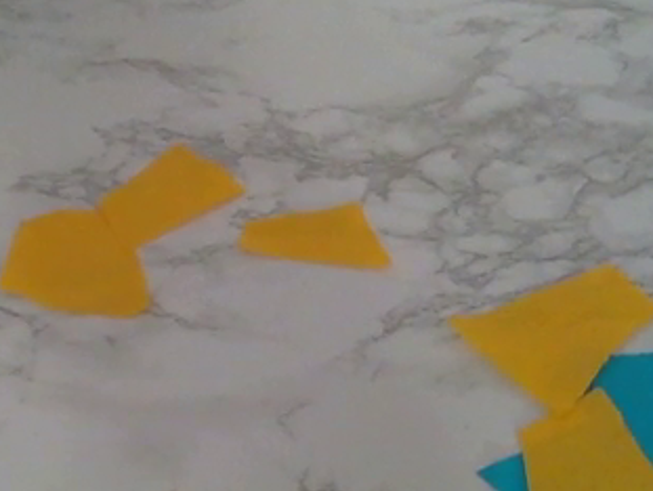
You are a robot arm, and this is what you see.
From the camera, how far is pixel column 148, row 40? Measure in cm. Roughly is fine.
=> The depth is 48 cm.
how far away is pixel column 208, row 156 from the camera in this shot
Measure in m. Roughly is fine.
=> About 0.41 m from the camera.
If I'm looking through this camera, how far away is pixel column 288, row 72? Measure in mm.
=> 455 mm or so.
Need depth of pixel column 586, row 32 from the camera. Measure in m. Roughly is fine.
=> Roughly 0.47 m from the viewpoint.
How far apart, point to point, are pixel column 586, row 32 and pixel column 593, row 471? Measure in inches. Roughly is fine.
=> Around 10 in.
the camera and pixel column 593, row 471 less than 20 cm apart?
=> Nope.
